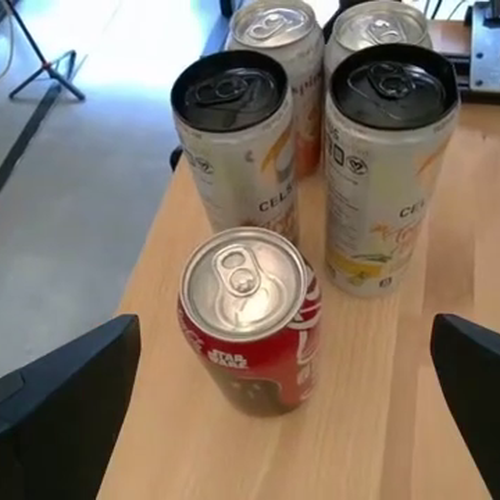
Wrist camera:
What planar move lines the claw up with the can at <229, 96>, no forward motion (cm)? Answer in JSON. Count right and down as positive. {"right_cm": -1.5, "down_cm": -5.3}
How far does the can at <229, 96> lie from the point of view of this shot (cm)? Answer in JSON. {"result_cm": 20.3}
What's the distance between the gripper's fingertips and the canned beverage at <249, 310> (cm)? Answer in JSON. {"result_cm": 7.3}
